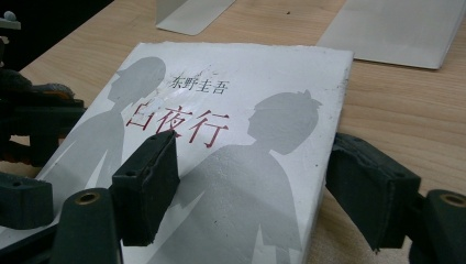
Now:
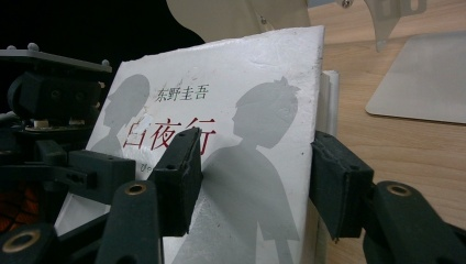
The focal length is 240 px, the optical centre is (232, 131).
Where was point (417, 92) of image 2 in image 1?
[366, 32]
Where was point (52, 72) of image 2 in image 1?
moved
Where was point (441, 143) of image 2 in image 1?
[382, 85]
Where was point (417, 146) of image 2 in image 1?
[359, 89]
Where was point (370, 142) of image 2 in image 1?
hidden
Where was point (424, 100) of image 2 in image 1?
[373, 41]
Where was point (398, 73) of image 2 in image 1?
[351, 10]
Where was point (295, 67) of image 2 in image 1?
moved
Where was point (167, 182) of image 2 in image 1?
on the gripper
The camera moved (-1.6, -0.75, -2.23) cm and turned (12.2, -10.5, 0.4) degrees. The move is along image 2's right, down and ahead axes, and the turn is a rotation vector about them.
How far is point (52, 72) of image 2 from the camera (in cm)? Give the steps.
In image 1: it moved, so can't triangulate
Estimated depth: about 18.0 cm
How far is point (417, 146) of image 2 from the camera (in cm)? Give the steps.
In image 1: (359, 89)
Lens distortion: small
Without the rotation = (359, 89) rotated by (-12.2, 10.5, -0.4) degrees = (419, 138)
Parallax in y = 138 - 146 = -8 px, too small to triangulate
Estimated depth: about 16.5 cm
